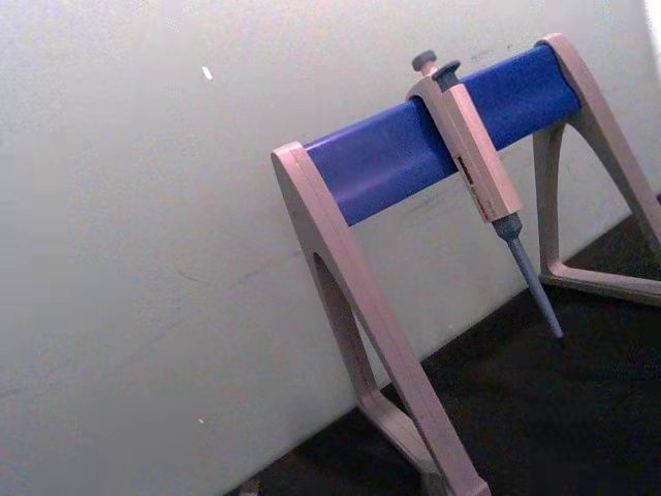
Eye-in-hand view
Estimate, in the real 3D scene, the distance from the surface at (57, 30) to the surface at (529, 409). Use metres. Roughly 0.445 m.
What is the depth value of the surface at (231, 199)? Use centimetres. Around 37.2 cm.
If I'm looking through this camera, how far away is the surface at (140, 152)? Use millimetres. I'd estimate 341 mm.
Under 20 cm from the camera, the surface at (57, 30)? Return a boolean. False
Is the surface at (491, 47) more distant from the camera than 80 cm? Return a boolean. False
